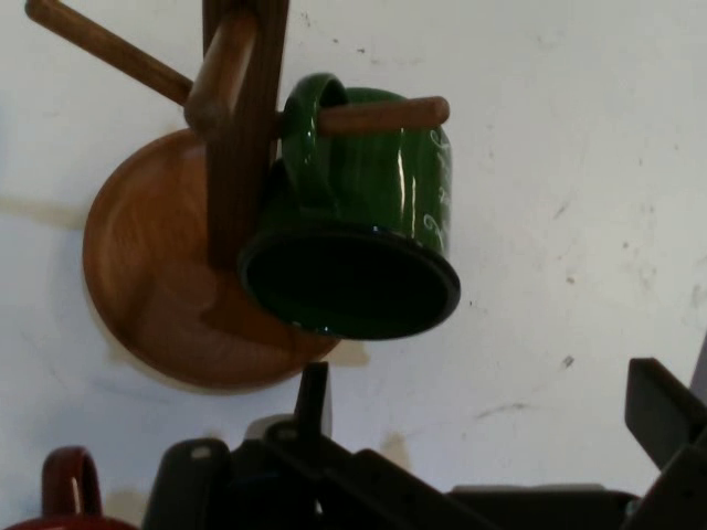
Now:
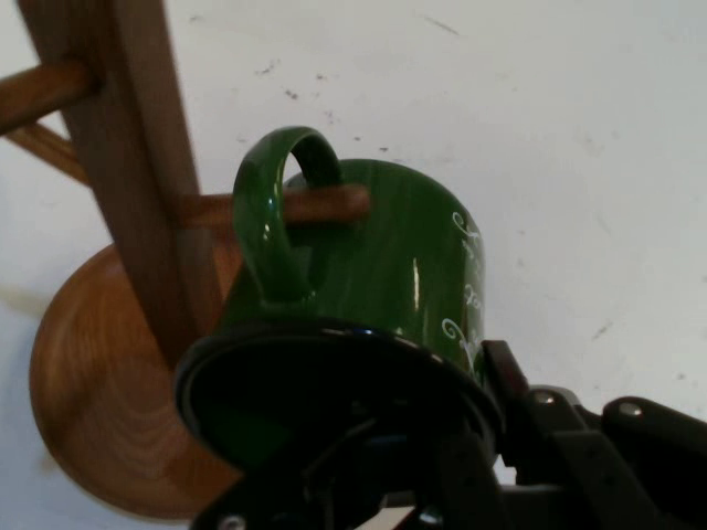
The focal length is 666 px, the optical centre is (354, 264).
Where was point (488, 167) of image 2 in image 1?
[456, 67]
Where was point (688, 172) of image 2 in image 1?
[623, 65]
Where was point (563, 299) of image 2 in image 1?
[529, 184]
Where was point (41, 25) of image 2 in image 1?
out of view
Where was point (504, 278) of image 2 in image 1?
[479, 169]
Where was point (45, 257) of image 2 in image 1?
[61, 173]
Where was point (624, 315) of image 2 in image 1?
[578, 193]
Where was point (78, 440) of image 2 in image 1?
[142, 333]
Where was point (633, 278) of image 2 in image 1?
[583, 162]
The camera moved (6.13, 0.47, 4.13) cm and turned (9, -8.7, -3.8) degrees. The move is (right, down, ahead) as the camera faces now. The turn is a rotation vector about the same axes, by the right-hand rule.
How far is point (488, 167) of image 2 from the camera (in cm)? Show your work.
Match in image 1: (456, 67)
Lens distortion: small
Without the rotation = (456, 67) rotated by (-9, 8.7, 3.8) degrees = (567, 182)
Parallax in x = 567 - 488 = 79 px
Pixels from centre = 567 - 354 = 213 px
Depth = (focal length * move right - pixels from centre * move ahead) / parallax = (666 * 6.13 - 213 * 4.13) / 79 = (4082.58 - 879.69) / 79 = 3202.89 / 79 = 40.5 cm
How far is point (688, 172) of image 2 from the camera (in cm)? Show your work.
Match in image 1: (623, 65)
Lens distortion: small
Without the rotation = (623, 65) rotated by (-9, 8.7, 3.8) degrees = (748, 186)
Parallax in x = 748 - 688 = 60 px
Pixels from centre = 748 - 354 = 394 px
Depth = (focal length * move right - pixels from centre * move ahead) / parallax = (666 * 6.13 - 394 * 4.13) / 60 = (4082.58 - 1627.22) / 60 = 2455.36 / 60 = 40.9 cm
